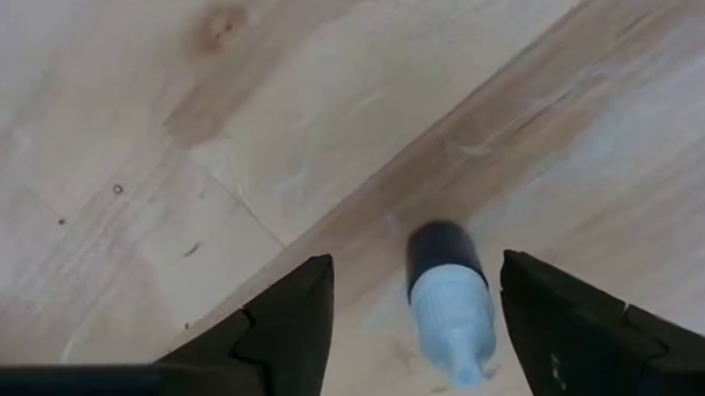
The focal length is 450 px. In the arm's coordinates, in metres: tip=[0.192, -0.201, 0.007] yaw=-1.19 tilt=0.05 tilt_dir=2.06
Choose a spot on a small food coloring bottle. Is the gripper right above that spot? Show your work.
Small food coloring bottle: at (450, 299)
Going straight down, the gripper lands at: (413, 263)
Gap right in the picture: about 0.008 m
Gap up in the picture: about 0.001 m
Picture right, in the arm's axes = (cos(yaw), sin(yaw)) = (cos(-1.19), sin(-1.19)) = (0.372, -0.928)
Picture up, in the arm's axes = (-sin(yaw), cos(yaw)) = (0.928, 0.372)
Move = gap right * picture right + gap up * picture up = 0.008 * (0.372, -0.928) + 0.001 * (0.928, 0.372) = (0.004, -0.007) m
Target = tip + move = (0.192, -0.201) + (0.004, -0.007) = (0.196, -0.208) m
Length of the move = sqrt(0.004^2 + (-0.007)^2) = 0.008 m
Lined up (within 0.02 m)? 0.008 < 0.02, so yes
